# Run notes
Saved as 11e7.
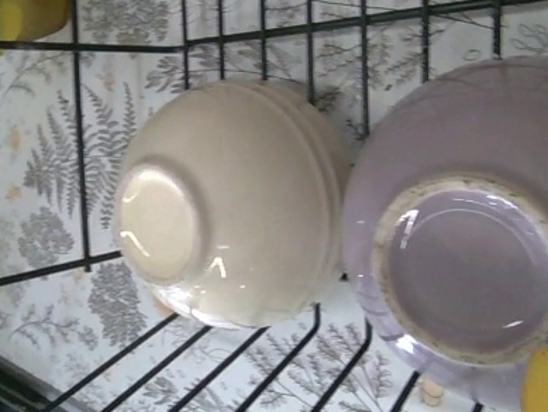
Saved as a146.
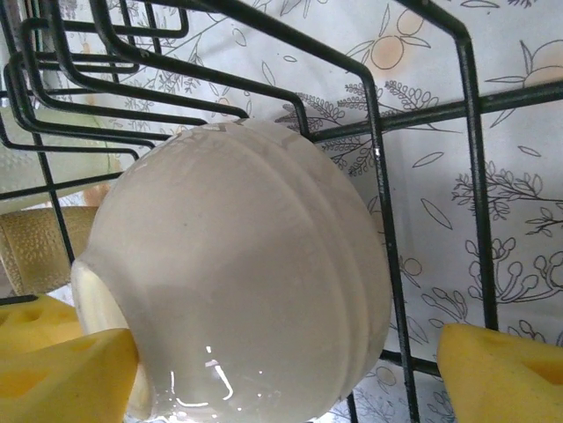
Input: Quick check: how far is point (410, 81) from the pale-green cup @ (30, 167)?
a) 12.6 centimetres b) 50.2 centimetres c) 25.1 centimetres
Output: c
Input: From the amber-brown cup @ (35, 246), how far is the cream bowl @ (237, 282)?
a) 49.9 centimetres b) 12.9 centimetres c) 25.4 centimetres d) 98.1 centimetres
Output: c
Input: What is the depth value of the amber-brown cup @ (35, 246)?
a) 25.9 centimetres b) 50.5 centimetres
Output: a
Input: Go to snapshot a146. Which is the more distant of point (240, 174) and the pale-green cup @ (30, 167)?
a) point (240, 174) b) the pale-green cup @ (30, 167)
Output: b
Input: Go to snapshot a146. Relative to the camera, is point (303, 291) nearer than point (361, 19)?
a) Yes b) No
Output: a
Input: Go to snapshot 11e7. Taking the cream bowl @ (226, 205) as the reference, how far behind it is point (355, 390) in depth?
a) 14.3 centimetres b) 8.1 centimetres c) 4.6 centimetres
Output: b
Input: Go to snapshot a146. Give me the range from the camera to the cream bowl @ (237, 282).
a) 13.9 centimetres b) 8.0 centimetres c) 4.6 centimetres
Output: b
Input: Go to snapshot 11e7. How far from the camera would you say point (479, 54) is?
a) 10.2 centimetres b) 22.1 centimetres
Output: b
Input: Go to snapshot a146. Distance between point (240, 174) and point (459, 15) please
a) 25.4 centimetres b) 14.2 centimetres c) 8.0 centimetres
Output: c
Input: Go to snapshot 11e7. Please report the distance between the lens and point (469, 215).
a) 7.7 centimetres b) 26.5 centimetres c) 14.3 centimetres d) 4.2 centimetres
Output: c
